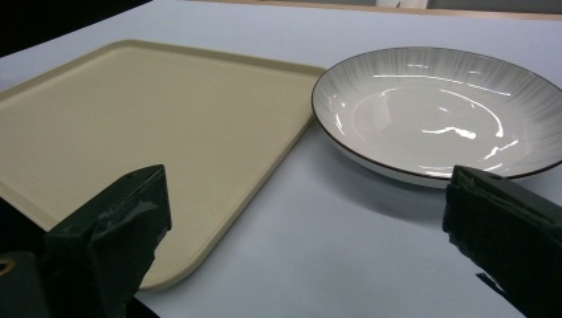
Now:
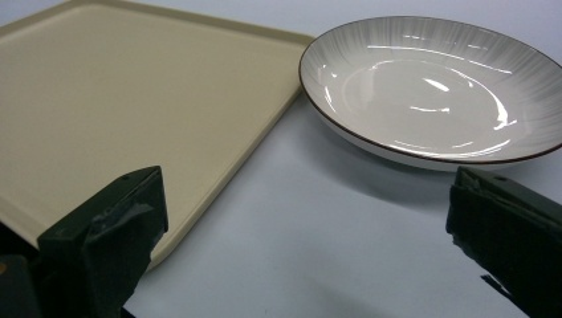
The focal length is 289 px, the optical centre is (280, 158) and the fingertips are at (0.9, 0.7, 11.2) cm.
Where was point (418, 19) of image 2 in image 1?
[421, 49]
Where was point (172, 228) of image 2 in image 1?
[198, 245]
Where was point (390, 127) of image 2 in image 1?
[396, 149]
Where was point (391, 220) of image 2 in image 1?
[400, 236]
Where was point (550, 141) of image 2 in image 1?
[550, 159]
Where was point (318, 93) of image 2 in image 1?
[329, 120]
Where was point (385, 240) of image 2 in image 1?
[394, 254]
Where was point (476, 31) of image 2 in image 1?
[477, 58]
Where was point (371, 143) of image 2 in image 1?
[378, 164]
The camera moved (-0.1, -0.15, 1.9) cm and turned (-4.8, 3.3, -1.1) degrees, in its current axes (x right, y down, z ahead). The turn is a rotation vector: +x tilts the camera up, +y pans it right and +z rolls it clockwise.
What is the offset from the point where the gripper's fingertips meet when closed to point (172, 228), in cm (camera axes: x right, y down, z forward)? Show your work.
In image 1: (198, 245)
Lens distortion: small
Corrected for the turn = (198, 245) rotated by (4.8, -3.3, 1.1) degrees = (180, 219)
Shift in y = 219 - 228 = -9 px, too small to triangulate
Depth ≈ 15.9 cm
Right of the camera = (x - centre x) * depth / focal length = (172 - 280) * 15.9 / 289 = -5.9 cm
Down from the camera = (y - centre y) * depth / focal length = (228 - 158) * 15.9 / 289 = 3.9 cm
From the fingertips = (right, down, depth) - fingertips = (-5.9, 3.9, 15.9) - (0.9, 0.7, 11.2) = (-6.8, 3.2, 4.7) cm
Between the fingers? no
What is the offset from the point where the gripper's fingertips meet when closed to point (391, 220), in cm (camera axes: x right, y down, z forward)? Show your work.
In image 1: (400, 236)
Lens distortion: small
Corrected for the turn = (400, 236) rotated by (4.8, -3.3, 1.1) degrees = (378, 211)
Shift in x = 378 - 391 = -13 px
Pixels from centre = 378 - 280 = 98 px
Depth = (focal length * move right - pixels from centre * move ahead) / shift = (289 * (-0.1) - 98 * 1.9) / (-13) = (-28.9 - 186.2) / (-13) = -215.1 / (-13) = 16.5 cm
Right of the camera = (x - centre x) * depth / focal length = (391 - 280) * 16.5 / 289 = 6.3 cm
Down from the camera = (y - centre y) * depth / focal length = (220 - 158) * 16.5 / 289 = 3.5 cm
From the fingertips = (right, down, depth) - fingertips = (6.3, 3.5, 16.5) - (0.9, 0.7, 11.2) = (5.4, 2.8, 5.3) cm
Between the fingers? no
